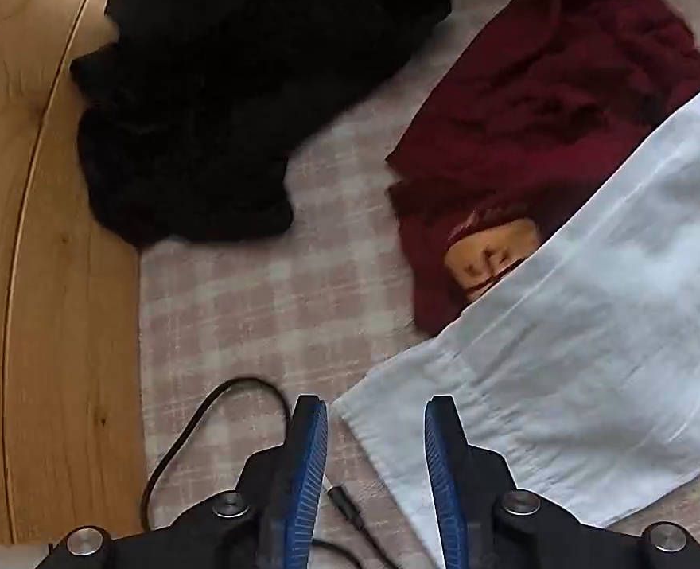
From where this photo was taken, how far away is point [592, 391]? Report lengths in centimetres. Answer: About 16.8 cm
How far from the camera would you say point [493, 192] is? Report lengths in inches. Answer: About 8.0 in
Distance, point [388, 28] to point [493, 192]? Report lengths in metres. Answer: About 0.135 m
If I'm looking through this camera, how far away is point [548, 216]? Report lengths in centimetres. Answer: About 18.9 cm
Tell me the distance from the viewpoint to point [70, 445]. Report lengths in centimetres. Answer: About 21.2 cm
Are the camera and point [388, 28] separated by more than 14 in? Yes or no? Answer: No
